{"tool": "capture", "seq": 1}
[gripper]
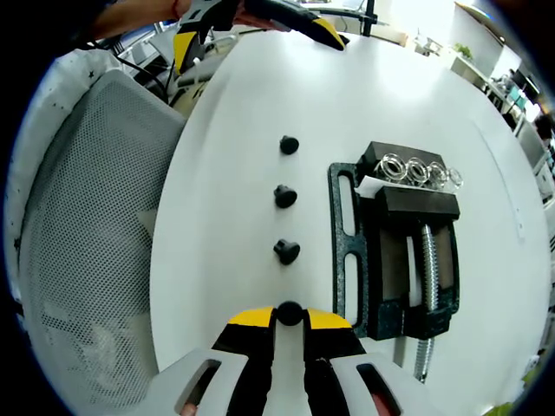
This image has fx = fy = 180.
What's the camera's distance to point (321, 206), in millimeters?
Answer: 153 millimeters
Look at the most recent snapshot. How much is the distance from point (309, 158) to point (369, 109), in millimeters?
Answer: 126 millimeters
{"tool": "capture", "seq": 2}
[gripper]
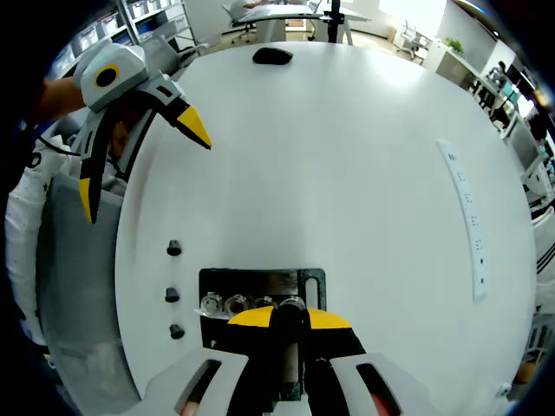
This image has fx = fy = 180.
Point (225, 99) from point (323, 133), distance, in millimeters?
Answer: 194 millimeters
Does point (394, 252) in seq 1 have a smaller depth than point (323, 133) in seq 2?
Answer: yes
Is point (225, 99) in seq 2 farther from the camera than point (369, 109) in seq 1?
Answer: yes
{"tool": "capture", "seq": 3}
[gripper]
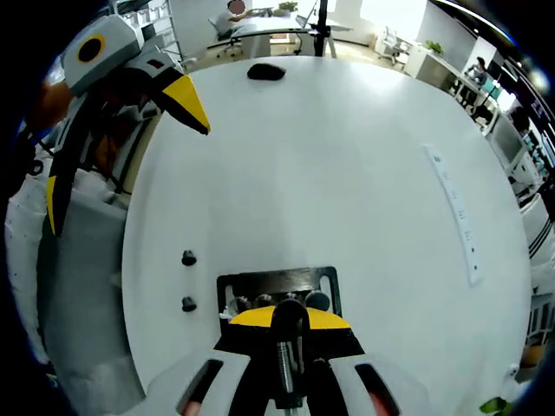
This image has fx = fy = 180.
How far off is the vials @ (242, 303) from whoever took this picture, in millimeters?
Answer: 134 millimeters
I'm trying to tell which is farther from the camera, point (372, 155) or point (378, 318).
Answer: point (372, 155)
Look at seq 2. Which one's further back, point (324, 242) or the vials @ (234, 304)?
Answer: point (324, 242)
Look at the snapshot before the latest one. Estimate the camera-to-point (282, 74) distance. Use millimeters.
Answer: 289 millimeters
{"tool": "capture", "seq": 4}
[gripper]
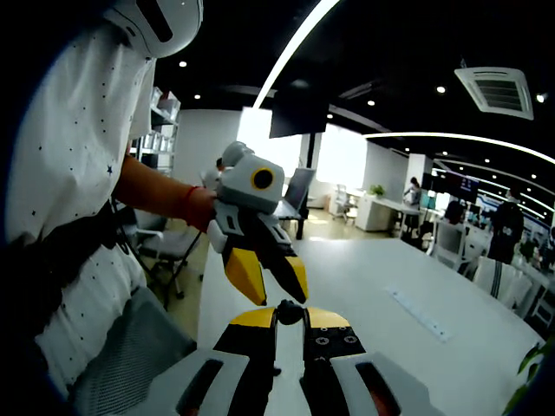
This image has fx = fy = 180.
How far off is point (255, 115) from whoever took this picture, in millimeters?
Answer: 3903 millimeters
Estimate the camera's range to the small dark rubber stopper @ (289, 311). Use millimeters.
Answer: 109 millimeters
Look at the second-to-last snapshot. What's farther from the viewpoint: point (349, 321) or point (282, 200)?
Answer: point (282, 200)
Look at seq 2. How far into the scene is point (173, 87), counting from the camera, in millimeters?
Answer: 100 millimeters
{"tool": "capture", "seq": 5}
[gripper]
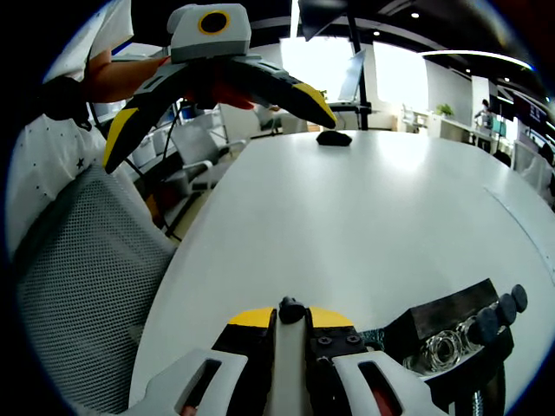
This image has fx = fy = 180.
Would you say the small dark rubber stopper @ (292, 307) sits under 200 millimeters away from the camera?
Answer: yes
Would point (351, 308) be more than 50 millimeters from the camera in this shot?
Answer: yes
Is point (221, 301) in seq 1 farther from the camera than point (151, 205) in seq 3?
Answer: no
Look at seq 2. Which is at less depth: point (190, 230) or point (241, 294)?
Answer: point (241, 294)
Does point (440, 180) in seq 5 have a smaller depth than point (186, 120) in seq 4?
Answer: yes
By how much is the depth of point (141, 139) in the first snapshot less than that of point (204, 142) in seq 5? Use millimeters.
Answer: 1267 millimeters
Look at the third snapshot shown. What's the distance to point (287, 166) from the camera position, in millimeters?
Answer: 252 millimeters
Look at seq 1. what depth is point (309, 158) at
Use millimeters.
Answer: 169 millimeters
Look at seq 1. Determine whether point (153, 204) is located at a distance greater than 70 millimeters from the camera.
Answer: yes
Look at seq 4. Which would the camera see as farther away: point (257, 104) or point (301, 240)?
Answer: point (257, 104)
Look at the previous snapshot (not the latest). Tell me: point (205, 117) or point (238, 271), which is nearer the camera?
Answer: point (238, 271)
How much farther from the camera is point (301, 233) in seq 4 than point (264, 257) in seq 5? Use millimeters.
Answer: 894 millimeters
